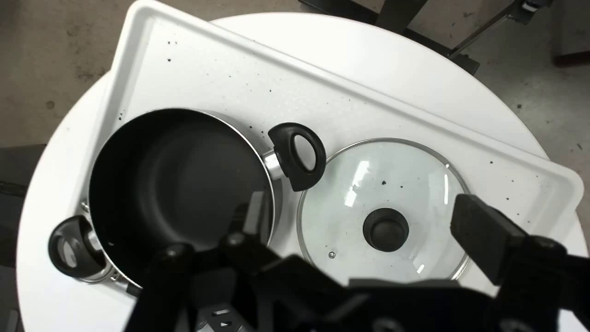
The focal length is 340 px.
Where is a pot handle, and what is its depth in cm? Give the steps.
Location: (304, 178)
Opposite edges: (288, 122), (313, 185)
Span in pixels = √((313 − 288)² + (185 − 122)²) = 68 px
Real span ≈ 7.8 cm
Depth = focal length × real span / span in pixels = 340 × 7.8 / 68 = 39.0 cm
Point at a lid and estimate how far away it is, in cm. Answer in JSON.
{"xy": [375, 211], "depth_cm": 46.4}
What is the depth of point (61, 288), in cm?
59.4
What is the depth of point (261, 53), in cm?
47.4
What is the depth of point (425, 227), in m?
0.49
